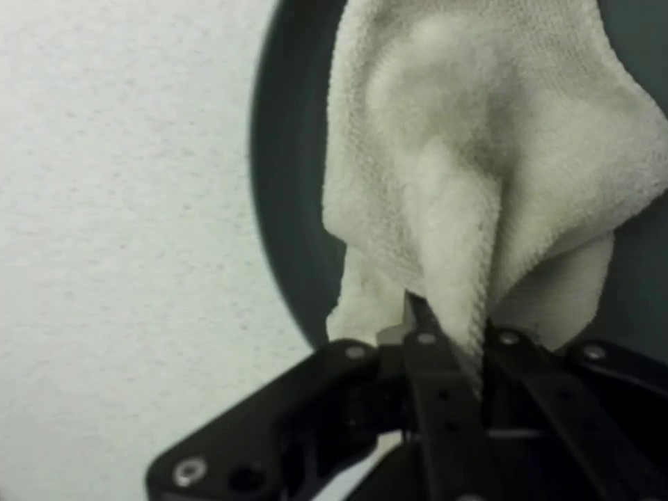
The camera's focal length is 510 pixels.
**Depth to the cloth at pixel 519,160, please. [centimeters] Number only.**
15.2

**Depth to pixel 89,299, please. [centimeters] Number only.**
29.0

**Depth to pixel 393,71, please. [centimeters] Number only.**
16.4

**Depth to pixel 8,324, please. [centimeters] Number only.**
31.8

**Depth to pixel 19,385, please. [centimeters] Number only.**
33.6

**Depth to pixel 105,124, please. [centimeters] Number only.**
24.8

